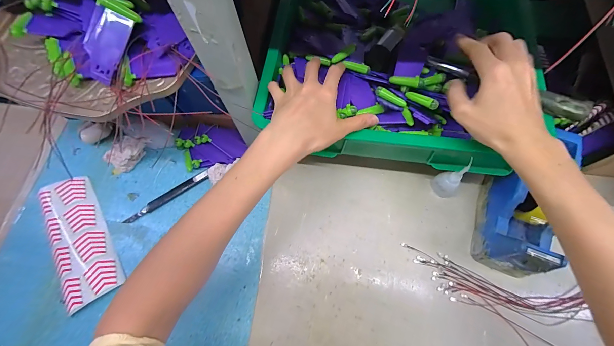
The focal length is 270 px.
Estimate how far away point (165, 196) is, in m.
0.452
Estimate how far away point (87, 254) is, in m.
0.419
